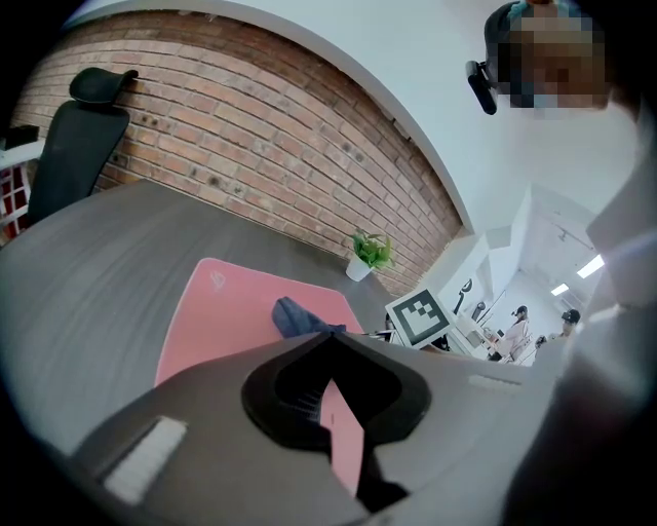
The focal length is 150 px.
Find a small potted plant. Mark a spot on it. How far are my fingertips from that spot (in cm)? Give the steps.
Where the fingertips would meet: at (341, 330), depth ≈ 11.0 cm
Small potted plant: at (371, 253), depth ≈ 63.3 cm
Forward = object depth − fingertip depth = 63.3 − 11.0 = 52.3 cm
Right of the fingertips ≈ 16.1 cm
Down from the fingertips ≈ -7.8 cm
Distance = √(forward² + right² + down²) = √(52.3² + 16.1² + (-7.8)²) = 55.3 cm
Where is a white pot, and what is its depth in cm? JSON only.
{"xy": [356, 271], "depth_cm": 63.3}
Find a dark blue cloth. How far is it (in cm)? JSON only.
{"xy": [293, 321], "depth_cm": 26.0}
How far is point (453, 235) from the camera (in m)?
1.08
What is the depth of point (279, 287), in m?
0.36
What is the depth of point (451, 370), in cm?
4.4
